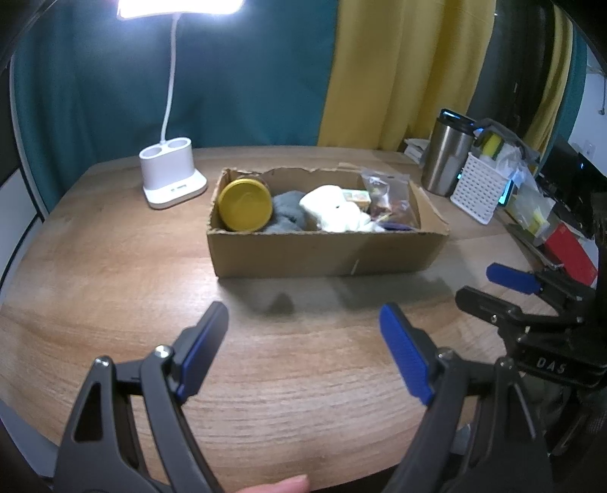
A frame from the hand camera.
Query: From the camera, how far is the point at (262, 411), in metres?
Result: Approx. 0.146 metres
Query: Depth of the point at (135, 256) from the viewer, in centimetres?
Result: Approx. 23.4 centimetres
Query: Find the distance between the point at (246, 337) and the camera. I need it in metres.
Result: Approx. 0.191 metres
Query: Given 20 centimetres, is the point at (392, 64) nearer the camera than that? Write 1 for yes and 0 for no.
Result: 0
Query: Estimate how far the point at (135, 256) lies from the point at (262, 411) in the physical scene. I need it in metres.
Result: Approx. 0.229 metres
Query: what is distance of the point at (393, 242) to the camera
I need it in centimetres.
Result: Approx. 21.6 centimetres
